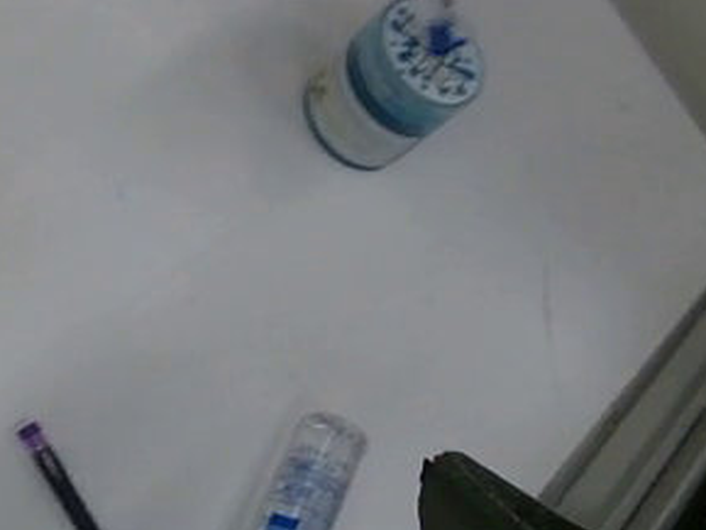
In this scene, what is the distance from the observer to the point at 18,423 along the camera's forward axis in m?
0.381

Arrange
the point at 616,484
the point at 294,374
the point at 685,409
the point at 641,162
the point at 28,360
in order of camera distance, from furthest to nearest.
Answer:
the point at 641,162 → the point at 685,409 → the point at 616,484 → the point at 294,374 → the point at 28,360

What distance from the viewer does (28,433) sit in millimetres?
379

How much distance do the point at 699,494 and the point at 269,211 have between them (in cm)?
30.7

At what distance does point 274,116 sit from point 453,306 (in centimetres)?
14.2

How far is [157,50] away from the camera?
48.9 cm

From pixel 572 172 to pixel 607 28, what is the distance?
13.1cm

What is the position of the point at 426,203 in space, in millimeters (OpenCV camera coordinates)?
(39, -33, 555)

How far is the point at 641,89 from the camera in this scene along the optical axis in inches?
27.73

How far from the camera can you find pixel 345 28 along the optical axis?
1.864 ft

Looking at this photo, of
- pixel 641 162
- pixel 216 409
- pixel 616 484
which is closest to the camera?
pixel 216 409

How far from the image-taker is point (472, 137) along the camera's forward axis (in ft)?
1.952

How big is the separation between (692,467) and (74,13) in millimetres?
432

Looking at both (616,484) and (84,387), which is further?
(616,484)

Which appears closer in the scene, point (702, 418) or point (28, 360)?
point (28, 360)

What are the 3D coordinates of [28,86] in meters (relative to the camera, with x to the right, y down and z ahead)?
(-0.152, -0.083, 0.440)

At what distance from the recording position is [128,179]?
45.2 centimetres

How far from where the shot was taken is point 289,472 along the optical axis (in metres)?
0.427

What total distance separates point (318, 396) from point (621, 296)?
238 millimetres

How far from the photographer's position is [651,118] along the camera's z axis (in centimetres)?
70.0

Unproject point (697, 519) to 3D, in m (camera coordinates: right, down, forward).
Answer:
(0.198, 0.148, 0.577)

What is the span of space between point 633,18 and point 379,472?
17.92 inches

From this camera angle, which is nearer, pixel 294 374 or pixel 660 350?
pixel 294 374
